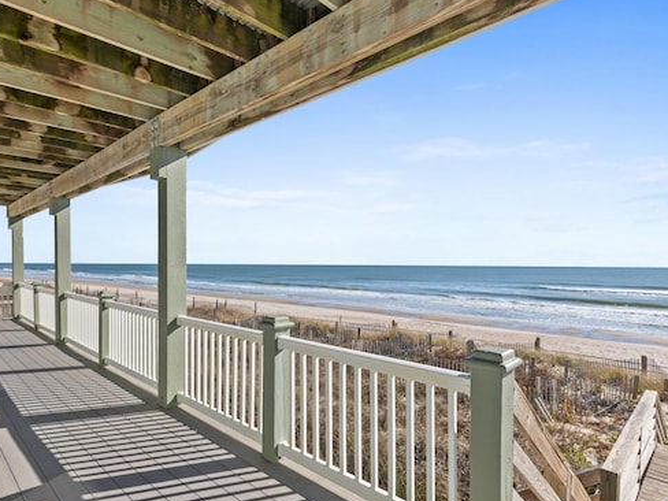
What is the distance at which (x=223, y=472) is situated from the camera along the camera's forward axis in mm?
2577

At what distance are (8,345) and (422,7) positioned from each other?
290 inches

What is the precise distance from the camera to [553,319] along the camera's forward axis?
22.9 meters

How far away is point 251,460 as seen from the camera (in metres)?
2.76

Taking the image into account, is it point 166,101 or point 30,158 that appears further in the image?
point 30,158

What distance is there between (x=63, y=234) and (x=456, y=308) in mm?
23595

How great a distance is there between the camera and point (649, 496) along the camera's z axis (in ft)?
17.3

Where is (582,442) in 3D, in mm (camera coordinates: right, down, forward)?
(3750, 2927, 6606)

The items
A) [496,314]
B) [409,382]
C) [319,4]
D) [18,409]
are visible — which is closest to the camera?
[409,382]

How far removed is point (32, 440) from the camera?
2953 mm

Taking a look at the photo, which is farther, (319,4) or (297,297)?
(297,297)

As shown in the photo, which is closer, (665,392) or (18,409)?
(18,409)

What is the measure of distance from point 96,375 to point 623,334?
20546 millimetres

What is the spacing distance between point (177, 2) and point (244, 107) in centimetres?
72

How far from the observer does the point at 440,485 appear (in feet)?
15.6

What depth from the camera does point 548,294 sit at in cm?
3444

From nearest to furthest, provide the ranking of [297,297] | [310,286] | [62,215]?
1. [62,215]
2. [297,297]
3. [310,286]

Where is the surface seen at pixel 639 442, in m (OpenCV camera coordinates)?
(3.32, 2.10, 4.78)

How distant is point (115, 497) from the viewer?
7.24 ft

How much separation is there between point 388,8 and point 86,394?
13.8ft

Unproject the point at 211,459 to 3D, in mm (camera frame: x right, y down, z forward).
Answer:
(-827, 1405, 2766)

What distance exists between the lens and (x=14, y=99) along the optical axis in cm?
336

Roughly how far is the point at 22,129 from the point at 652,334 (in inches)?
896
